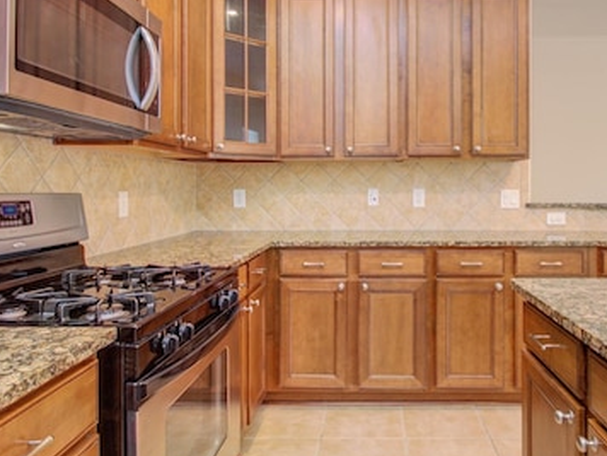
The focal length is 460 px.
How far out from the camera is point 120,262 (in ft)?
6.58

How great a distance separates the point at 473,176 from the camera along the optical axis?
2878 mm

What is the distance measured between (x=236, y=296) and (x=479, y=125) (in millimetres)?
1709

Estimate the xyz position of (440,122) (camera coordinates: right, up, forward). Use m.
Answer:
(0.81, 0.62, 2.56)

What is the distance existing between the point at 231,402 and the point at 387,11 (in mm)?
2164

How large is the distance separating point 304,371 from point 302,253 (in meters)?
0.64

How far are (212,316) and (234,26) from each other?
172cm

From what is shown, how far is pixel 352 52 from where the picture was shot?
258 cm

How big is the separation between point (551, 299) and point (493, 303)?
133 cm

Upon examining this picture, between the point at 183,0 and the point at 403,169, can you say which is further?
the point at 403,169

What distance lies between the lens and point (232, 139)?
8.44ft

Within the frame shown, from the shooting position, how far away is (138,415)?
110 centimetres

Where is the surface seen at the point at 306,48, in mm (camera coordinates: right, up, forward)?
(23, 1053, 2623)

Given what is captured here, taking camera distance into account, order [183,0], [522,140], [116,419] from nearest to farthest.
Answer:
[116,419] < [183,0] < [522,140]

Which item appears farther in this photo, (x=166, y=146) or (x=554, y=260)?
(x=554, y=260)

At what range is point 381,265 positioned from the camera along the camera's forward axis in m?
2.49

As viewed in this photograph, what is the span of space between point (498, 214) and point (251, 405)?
1862mm

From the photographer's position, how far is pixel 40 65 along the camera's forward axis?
111 centimetres

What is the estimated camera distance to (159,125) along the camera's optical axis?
1.71 meters

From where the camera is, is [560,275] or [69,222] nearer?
[69,222]

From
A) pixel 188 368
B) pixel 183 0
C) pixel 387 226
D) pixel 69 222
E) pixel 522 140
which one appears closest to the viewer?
pixel 188 368

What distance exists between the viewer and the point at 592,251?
7.82 feet

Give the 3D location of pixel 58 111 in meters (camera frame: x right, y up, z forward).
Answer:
(-0.60, 0.29, 1.20)
